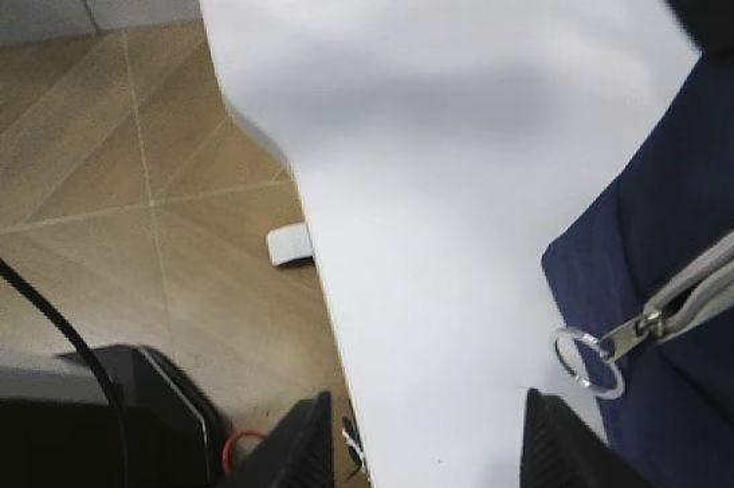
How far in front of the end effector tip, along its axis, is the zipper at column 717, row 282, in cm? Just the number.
3.9

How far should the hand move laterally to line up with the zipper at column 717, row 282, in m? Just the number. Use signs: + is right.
0.068

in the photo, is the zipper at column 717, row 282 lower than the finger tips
no

